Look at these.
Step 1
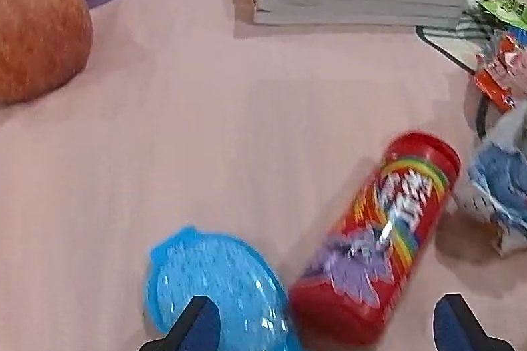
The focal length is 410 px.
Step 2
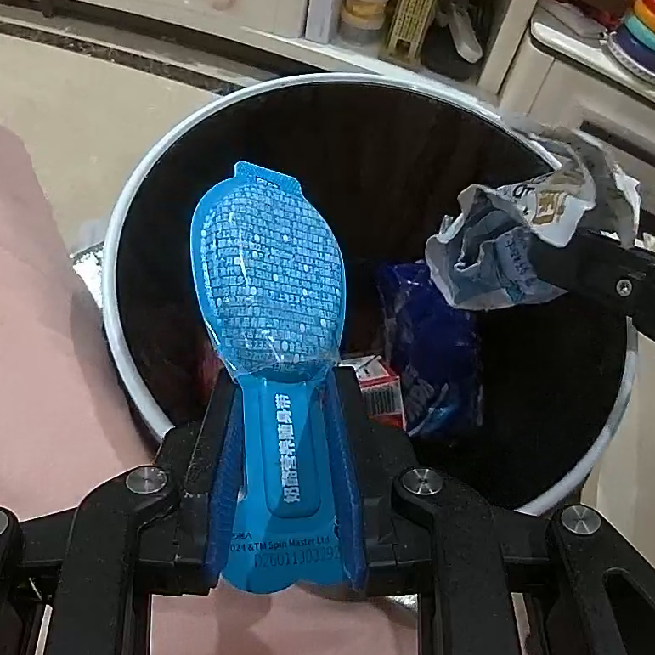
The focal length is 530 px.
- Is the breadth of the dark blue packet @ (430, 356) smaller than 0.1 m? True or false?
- true
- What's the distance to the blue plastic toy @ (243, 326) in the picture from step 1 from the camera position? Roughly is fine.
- In camera coordinates, the blue plastic toy @ (243, 326) in the picture from step 1 has a depth of 0.13 m.
